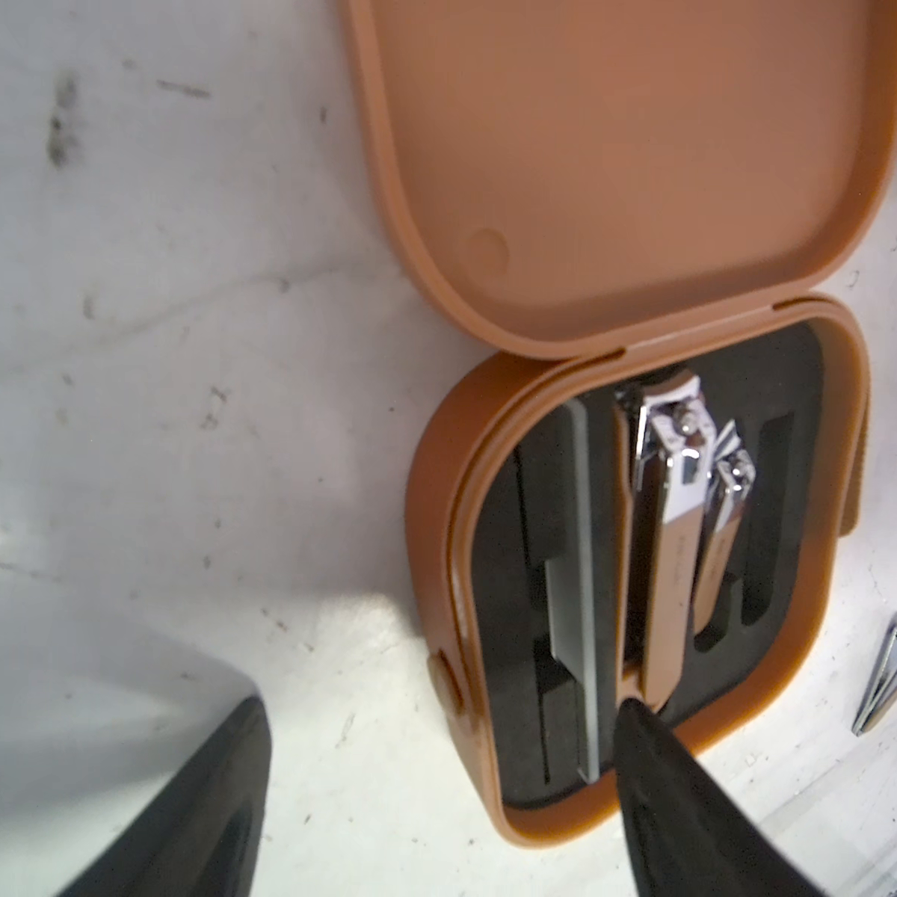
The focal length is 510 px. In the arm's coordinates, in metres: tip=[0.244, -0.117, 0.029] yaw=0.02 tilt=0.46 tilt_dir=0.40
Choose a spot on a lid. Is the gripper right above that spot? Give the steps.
Lid: pixel (631, 166)
Where the gripper would land: (448, 727)
Error right in the image: about 0.036 m
Error up in the image: about 0.092 m
Image right, in the arm's axes = (cos(yaw), sin(yaw)) = (cos(0.02), sin(0.02)) = (1.000, 0.020)
Image up, in the arm's axes = (-sin(yaw), cos(yaw)) = (-0.020, 1.000)
Move = error right * image right + error up * image up = 0.036 * (1.000, 0.020) + 0.092 * (-0.020, 1.000) = (0.034, 0.093) m
Target = tip + move = (0.244, -0.117) + (0.034, 0.093) = (0.278, -0.024) m
Length of the move = sqrt(0.034^2 + 0.093^2) = 0.099 m
Lined up (within 0.02 m)? 0.099 >= 0.02, so no
